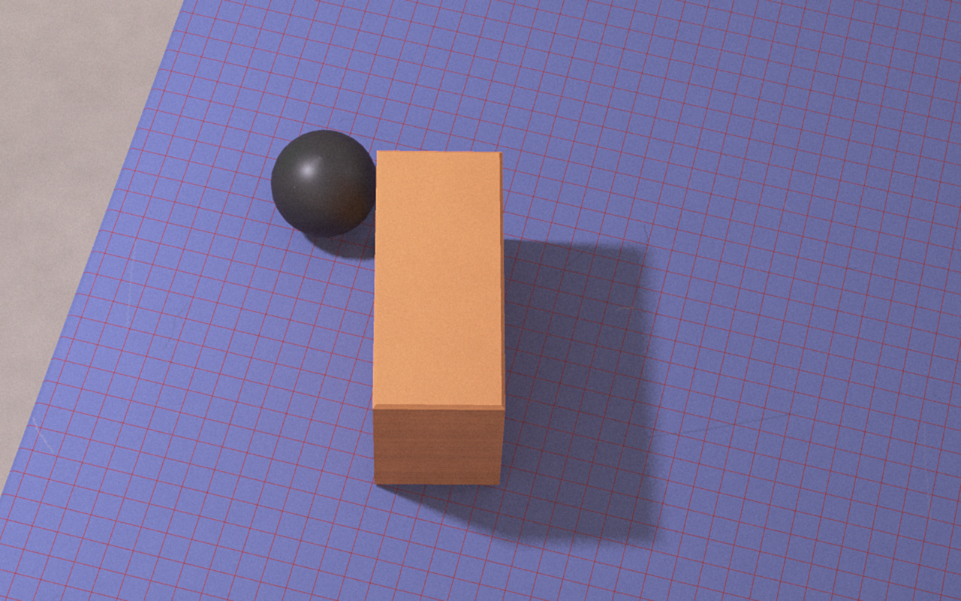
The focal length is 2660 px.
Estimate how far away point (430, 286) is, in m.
1.01
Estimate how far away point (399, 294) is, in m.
1.01
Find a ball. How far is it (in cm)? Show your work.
Location: (323, 183)
Edges: (323, 130), (323, 237)
Size in the image = 237 − 130 = 107 px
True size ≈ 4.3 cm
Depth = focal length × true size ÷ size in the image = 2660 × 4.3 ÷ 107 = 106.9 cm
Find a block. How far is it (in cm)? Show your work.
Location: (438, 318)
Edges: (438, 151), (438, 484)
Size in the image = 484 − 151 = 333 px
True size ≈ 13.0 cm
Depth = focal length × true size ÷ size in the image = 2660 × 13.0 ÷ 333 = 103.8 cm
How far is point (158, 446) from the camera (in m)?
1.05
